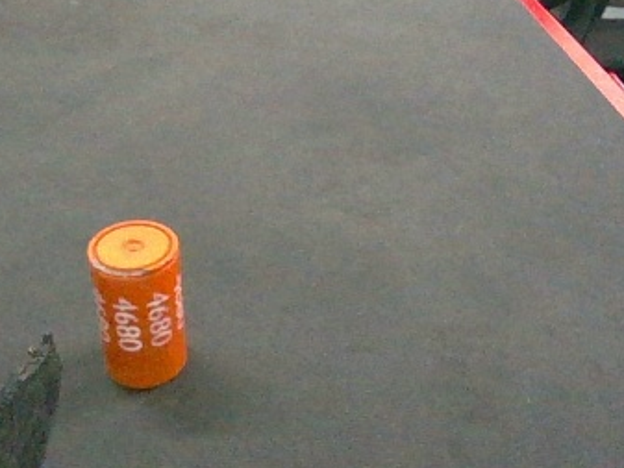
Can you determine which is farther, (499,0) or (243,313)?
(499,0)

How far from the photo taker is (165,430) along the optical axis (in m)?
0.38

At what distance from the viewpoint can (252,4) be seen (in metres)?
1.05

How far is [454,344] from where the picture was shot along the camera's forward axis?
0.45 m

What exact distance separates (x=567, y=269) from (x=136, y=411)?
0.31 metres

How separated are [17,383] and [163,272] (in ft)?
0.93

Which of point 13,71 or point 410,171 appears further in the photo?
point 13,71

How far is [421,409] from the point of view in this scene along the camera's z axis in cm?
40.5

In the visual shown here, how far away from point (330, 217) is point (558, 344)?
190mm

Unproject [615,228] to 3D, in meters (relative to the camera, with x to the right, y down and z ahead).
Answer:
(0.229, -0.004, 0.578)

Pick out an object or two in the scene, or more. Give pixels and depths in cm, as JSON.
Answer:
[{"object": "orange cap", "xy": [137, 306], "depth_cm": 36.7}]

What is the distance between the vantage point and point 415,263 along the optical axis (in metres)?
0.52

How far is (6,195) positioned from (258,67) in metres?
0.36

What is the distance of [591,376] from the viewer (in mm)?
436

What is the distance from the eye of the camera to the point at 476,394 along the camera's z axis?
41.7 centimetres

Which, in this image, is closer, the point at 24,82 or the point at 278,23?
the point at 24,82

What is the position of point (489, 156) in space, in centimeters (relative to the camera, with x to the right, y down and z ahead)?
(15.9, -7.0, 67.9)

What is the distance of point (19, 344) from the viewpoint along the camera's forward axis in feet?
1.40
